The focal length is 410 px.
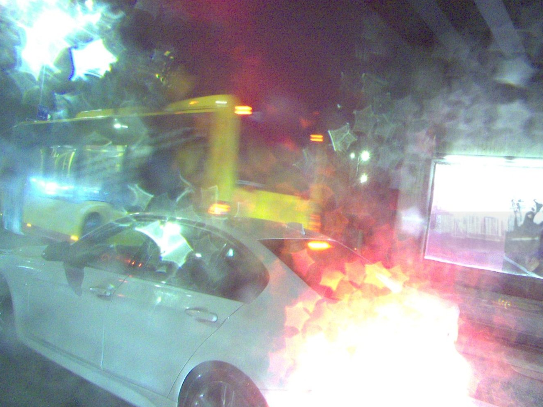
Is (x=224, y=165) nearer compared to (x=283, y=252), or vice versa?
(x=283, y=252)

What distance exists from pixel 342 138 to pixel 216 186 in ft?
108

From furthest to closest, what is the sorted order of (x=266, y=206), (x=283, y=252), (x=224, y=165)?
(x=266, y=206) > (x=224, y=165) > (x=283, y=252)

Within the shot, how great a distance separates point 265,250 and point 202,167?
409 centimetres

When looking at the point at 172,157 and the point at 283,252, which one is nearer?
the point at 283,252

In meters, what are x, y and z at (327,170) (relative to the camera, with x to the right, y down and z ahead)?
(1.04, -0.57, 7.45)

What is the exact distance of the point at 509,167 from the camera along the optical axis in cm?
949

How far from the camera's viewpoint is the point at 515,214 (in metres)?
9.31

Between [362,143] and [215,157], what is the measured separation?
30974 mm

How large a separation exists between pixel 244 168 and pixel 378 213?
33.7ft

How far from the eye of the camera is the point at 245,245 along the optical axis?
2.55 meters

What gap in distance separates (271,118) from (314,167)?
137 cm

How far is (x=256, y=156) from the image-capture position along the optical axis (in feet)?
19.6

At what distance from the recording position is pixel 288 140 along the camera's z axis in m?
6.49

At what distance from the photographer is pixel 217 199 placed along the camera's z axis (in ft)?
19.1

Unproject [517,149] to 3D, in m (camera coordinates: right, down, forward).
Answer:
(6.03, -1.29, 9.49)

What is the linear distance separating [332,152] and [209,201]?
2709 mm

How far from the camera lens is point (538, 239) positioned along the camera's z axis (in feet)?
29.5

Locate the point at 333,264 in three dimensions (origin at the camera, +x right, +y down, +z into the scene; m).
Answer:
(0.45, 0.42, 2.88)

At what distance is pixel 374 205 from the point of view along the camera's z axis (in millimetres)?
15788

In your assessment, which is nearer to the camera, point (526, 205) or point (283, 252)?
point (283, 252)

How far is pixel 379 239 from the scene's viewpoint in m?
13.1

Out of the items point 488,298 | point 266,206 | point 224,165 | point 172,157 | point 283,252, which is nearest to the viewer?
point 283,252
